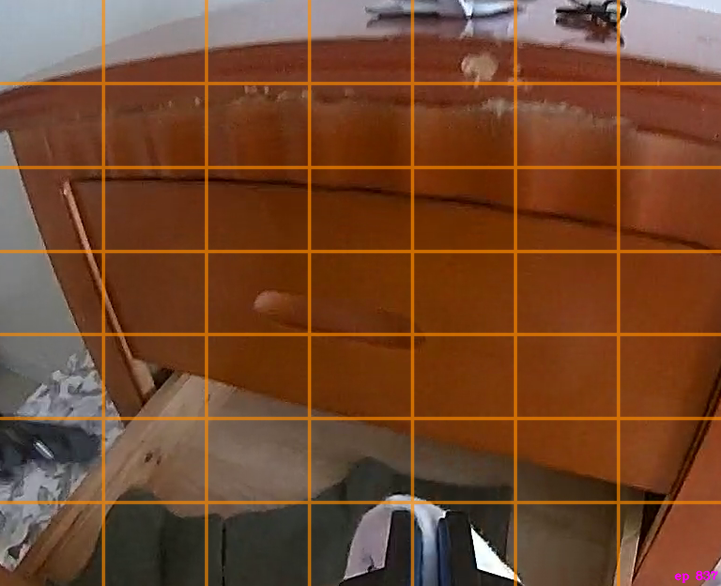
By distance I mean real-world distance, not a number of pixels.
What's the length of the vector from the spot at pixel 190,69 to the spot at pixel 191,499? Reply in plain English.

My estimate is 12.7 in.

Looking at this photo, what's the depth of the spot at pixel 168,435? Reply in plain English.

17.0 in.

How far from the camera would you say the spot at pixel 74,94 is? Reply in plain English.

It's roughly 9.8 in from the lens.

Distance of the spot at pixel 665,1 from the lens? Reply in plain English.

It's roughly 16.9 in from the lens.

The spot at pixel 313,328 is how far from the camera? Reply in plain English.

I'd say 12.1 in.

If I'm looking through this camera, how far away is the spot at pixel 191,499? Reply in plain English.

16.3 in or so.

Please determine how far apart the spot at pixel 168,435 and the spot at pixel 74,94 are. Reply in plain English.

Roughly 11.0 in.

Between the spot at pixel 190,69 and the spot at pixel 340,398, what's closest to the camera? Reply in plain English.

Looks like the spot at pixel 190,69.

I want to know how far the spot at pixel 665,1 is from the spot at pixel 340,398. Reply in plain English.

approx 17.8 in

